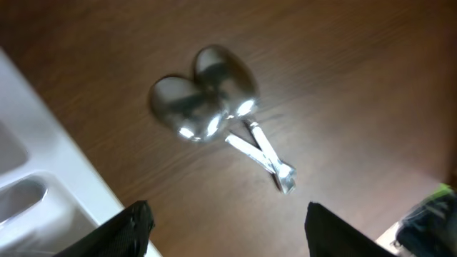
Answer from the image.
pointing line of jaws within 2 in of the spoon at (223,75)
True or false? true
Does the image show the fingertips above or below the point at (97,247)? above
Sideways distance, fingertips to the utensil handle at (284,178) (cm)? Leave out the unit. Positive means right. +6.7
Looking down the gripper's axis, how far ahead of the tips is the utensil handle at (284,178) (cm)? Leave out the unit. 14.9
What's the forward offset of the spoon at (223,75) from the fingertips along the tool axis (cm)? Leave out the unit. 12.2
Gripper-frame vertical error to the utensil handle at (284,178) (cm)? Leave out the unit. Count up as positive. -9.4
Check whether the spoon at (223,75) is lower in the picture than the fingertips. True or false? false
